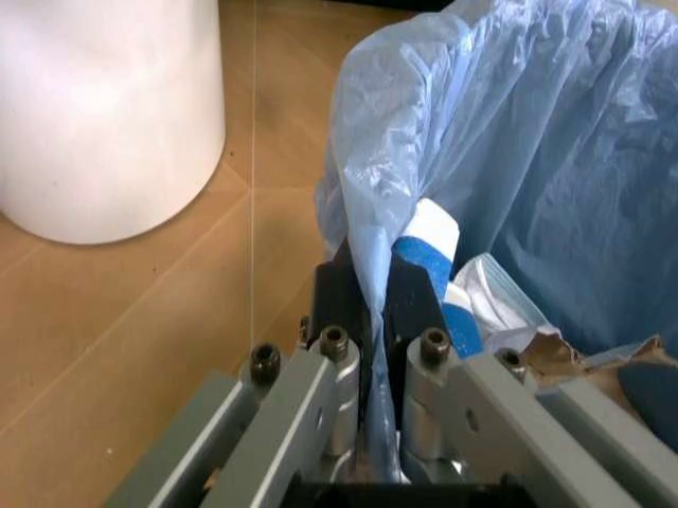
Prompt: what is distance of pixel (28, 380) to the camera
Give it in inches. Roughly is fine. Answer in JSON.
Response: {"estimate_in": 15}

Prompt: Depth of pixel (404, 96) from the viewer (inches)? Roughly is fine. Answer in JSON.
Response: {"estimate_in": 4}

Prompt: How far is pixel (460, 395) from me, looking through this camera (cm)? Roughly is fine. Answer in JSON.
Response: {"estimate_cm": 7}

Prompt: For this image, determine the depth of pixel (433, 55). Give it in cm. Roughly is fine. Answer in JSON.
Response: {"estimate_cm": 12}

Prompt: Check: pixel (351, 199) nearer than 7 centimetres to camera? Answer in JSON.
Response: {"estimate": false}

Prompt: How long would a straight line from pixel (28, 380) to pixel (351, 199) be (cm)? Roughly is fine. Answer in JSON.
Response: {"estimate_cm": 46}

